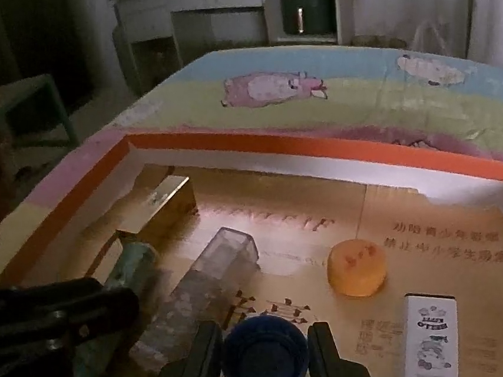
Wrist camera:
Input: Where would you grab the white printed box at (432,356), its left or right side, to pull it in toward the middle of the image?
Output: left
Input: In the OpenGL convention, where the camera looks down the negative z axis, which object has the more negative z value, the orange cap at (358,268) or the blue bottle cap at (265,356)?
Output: the orange cap
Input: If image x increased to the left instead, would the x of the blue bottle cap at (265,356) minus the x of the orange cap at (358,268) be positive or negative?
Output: positive
